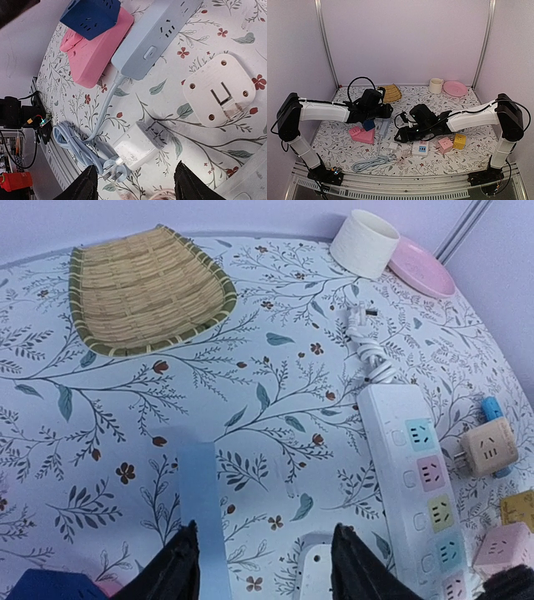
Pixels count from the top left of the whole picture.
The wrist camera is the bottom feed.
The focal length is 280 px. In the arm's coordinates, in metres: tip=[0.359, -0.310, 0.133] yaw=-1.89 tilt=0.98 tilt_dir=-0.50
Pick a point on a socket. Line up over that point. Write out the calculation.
Socket: pixel (416, 488)
Going straight down, the gripper lands at: (223, 540)
Offset right in the picture ≈ 0.171 m
Offset up in the picture ≈ 0.038 m
Picture right, in the arm's axes = (cos(yaw), sin(yaw)) = (cos(-1.89), sin(-1.89)) = (-0.314, -0.949)
Picture up, in the arm's axes = (-sin(yaw), cos(yaw)) = (0.949, -0.314)
Move = offset right × picture right + offset up × picture up = 0.171 × (-0.314, -0.949) + 0.038 × (0.949, -0.314) = (-0.018, -0.174) m
Goal = tip + move = (0.359, -0.310) + (-0.018, -0.174) = (0.341, -0.484) m
Distance to move = √((-0.018)² + (-0.174)²) = 0.175 m
Lined up already (within 0.02 m)? 0.175 ≥ 0.02, so no
